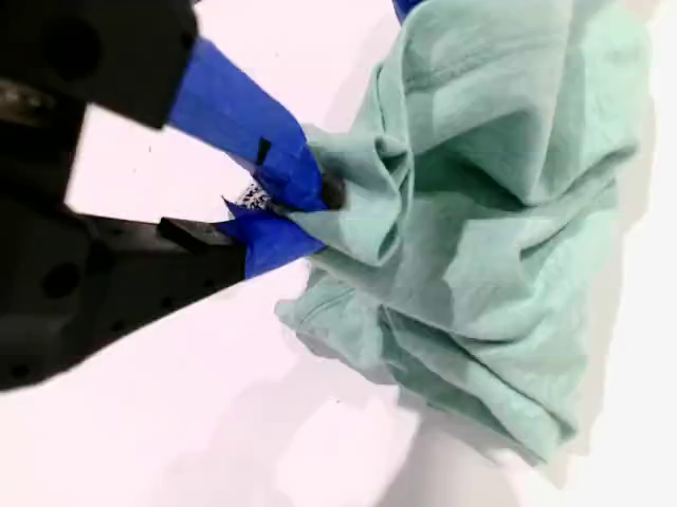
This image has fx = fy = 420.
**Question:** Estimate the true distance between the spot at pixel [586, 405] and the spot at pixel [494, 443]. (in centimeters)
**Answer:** roughly 3.1 centimetres

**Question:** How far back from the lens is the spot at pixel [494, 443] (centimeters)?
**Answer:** roughly 13.4 centimetres

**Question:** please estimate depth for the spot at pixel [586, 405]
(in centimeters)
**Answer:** roughly 12.2 centimetres

